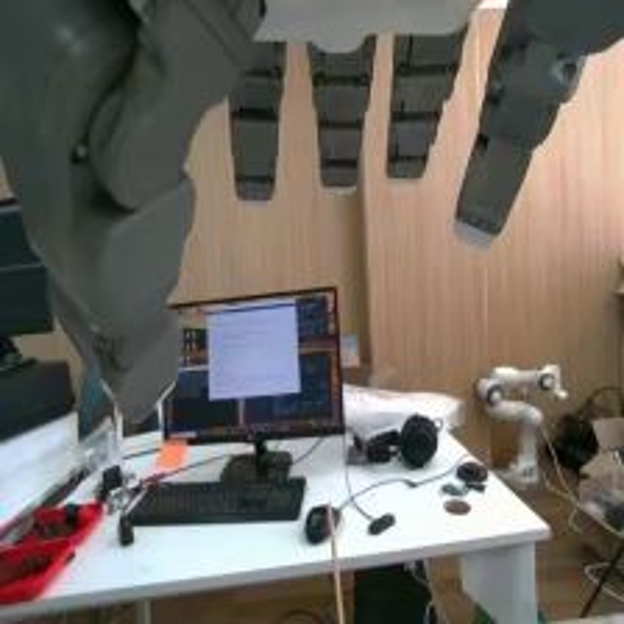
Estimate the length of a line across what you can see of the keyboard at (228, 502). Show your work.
True span ≈ 43.2 cm
Edges: (137, 504), (301, 501)
Span in the image = √((301 − 137)² + (504 − 501)²) = 164 px
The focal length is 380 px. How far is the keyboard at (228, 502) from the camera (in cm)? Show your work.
Depth = focal length × true span ÷ span in the image = 380 × 43.2 ÷ 164 = 100.1 cm
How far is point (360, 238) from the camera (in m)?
2.885
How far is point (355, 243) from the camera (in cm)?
288.5
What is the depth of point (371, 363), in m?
2.722
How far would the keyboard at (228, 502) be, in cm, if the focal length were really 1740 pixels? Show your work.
Depth = focal length × true span ÷ span in the image = 1740 × 43.2 ÷ 164 = 458.3 cm
